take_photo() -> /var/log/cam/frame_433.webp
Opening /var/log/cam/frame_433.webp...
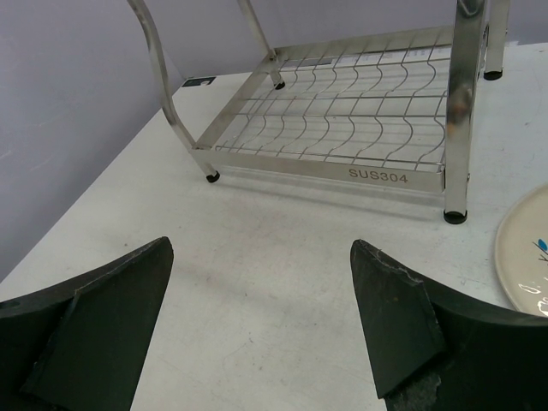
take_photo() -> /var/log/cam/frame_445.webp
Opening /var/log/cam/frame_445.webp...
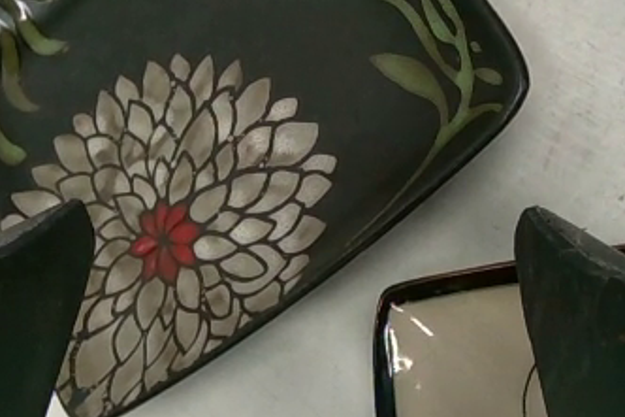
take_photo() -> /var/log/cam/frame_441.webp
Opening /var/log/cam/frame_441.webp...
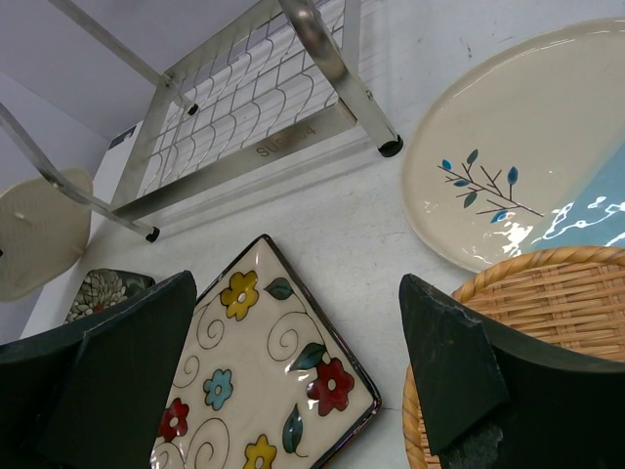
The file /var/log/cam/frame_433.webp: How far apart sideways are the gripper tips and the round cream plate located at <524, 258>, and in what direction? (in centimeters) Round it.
right by 24 cm

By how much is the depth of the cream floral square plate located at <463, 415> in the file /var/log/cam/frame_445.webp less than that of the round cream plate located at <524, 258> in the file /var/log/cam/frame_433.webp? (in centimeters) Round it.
11 cm

